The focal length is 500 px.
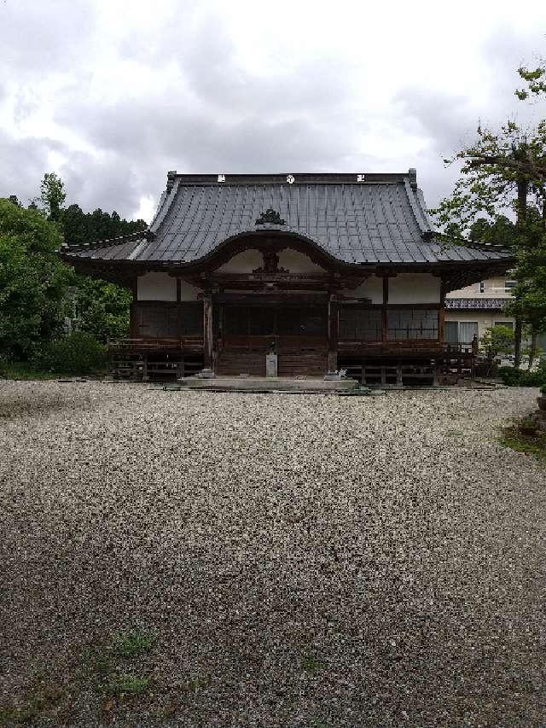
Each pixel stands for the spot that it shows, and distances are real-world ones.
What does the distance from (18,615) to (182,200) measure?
20456mm

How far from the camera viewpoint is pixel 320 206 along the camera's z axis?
21.0 metres

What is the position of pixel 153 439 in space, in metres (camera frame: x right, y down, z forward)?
(-1.98, 1.25, 8.22)

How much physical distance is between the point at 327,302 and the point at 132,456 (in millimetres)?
10193

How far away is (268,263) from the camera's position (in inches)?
626

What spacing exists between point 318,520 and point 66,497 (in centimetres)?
286

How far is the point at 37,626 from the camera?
3.45 m

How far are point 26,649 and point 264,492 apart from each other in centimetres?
311

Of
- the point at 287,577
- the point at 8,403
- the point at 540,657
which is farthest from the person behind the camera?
the point at 8,403

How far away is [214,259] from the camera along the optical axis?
15344 mm

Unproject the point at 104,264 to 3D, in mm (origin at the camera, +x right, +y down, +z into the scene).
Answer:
(-5616, -3298, 16609)

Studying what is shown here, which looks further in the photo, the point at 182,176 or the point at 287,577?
the point at 182,176

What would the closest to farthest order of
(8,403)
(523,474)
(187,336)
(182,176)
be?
(523,474) < (8,403) < (187,336) < (182,176)

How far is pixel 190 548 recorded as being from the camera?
4.54 meters

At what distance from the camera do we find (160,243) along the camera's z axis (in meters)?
18.4

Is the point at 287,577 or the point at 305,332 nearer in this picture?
the point at 287,577

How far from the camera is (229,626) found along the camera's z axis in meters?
3.49

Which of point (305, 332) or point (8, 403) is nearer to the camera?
point (8, 403)

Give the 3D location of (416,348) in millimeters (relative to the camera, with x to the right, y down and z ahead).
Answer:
(4706, -503, 16312)

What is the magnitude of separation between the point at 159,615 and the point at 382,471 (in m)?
3.94

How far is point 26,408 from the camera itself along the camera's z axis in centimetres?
1111

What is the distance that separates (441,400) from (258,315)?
23.7 feet

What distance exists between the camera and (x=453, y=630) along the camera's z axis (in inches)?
139
